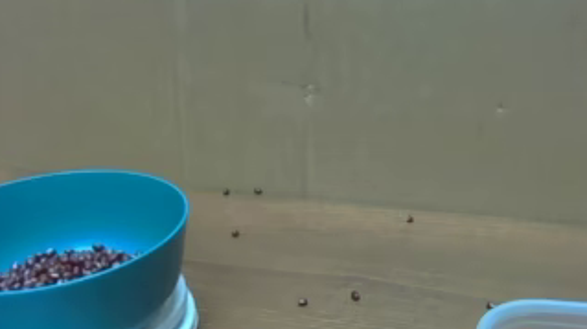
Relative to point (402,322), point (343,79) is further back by 17cm.
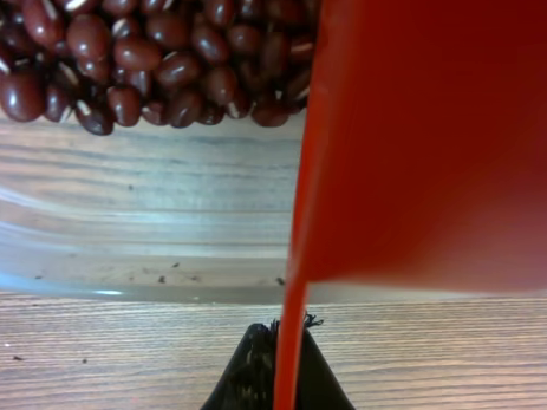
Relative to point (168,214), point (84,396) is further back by 8cm.
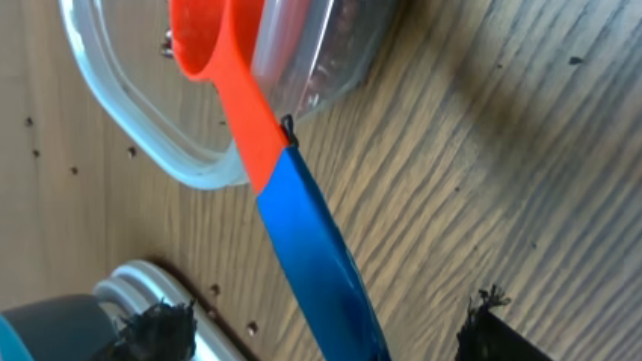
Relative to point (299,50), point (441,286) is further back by 8cm.
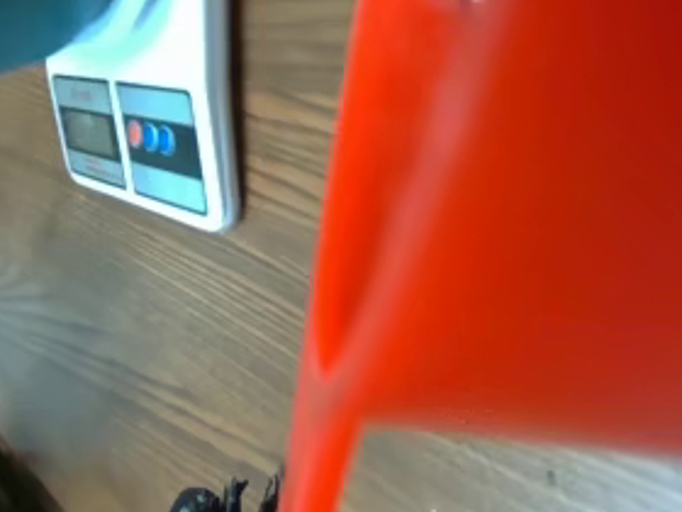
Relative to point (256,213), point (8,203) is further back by 24cm.
